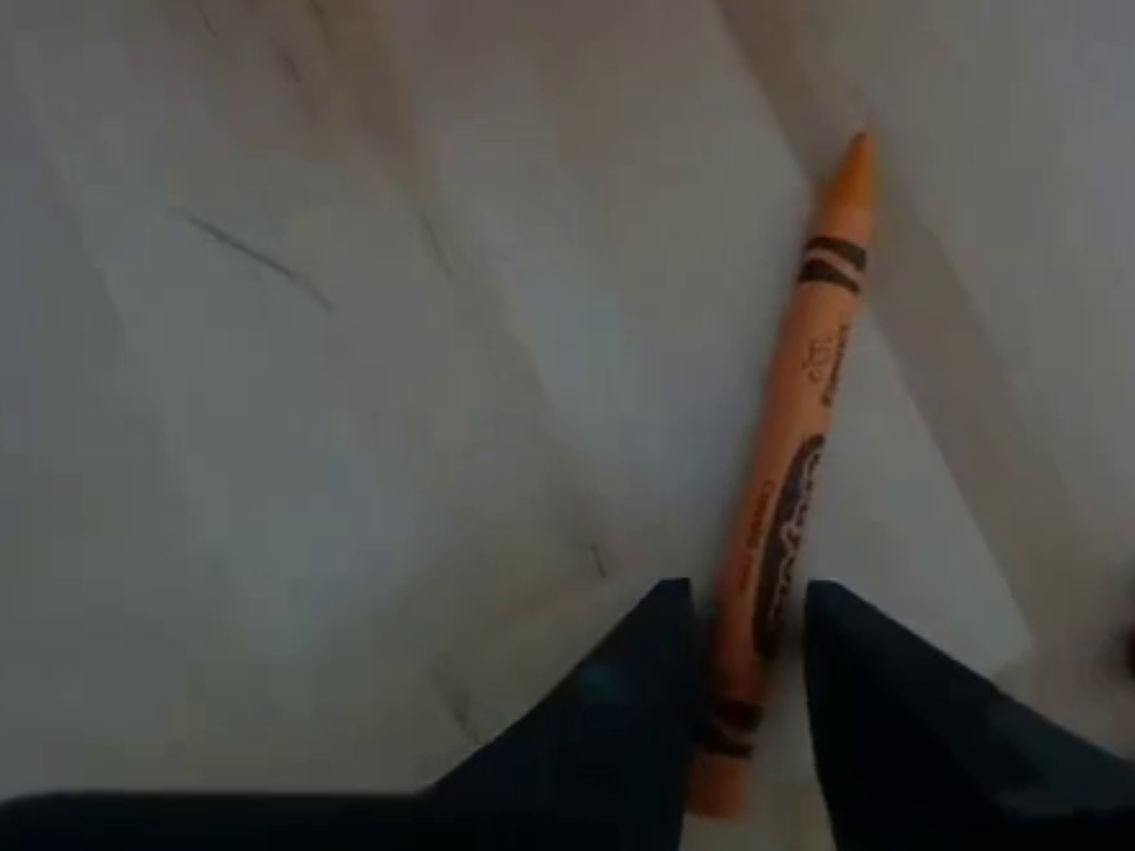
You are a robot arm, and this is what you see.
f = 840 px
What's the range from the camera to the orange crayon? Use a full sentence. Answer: The depth at the orange crayon is 103 mm.
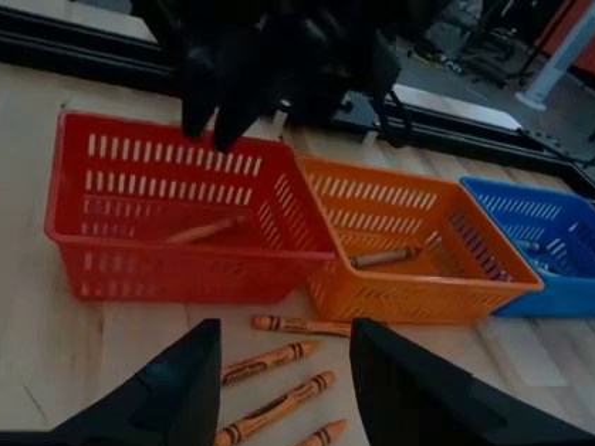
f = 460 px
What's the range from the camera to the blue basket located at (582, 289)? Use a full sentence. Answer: The depth at the blue basket located at (582, 289) is 331 mm.
